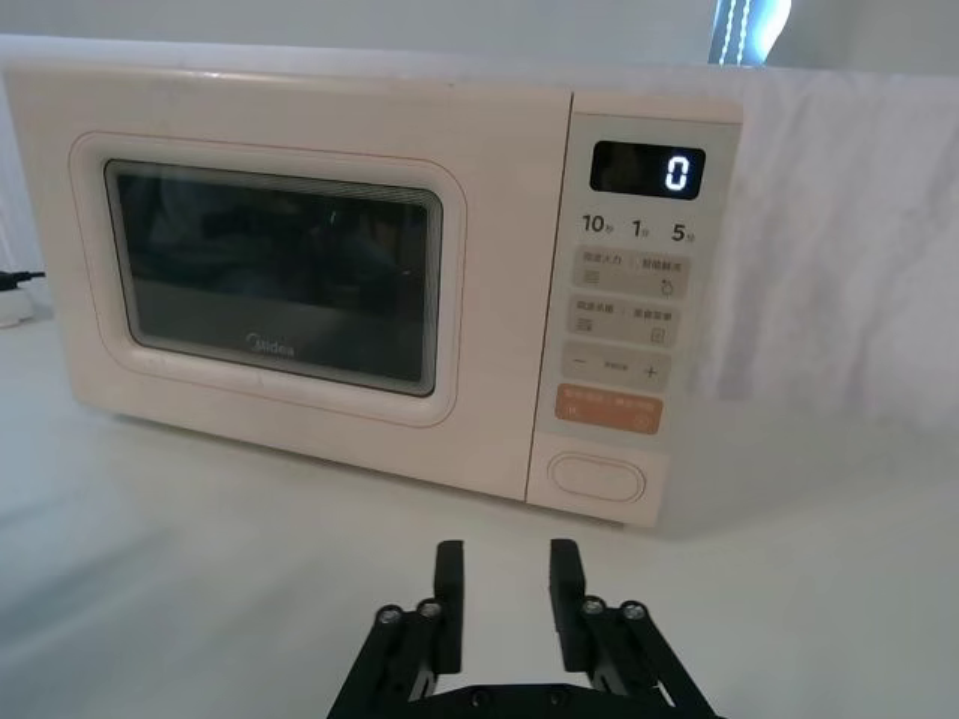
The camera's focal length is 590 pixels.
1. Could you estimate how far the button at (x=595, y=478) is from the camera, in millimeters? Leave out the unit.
349
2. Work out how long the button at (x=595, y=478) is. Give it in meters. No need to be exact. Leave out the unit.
0.06
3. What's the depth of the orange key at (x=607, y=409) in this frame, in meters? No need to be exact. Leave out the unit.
0.33
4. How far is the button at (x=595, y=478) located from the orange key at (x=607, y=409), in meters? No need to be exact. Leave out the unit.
0.05
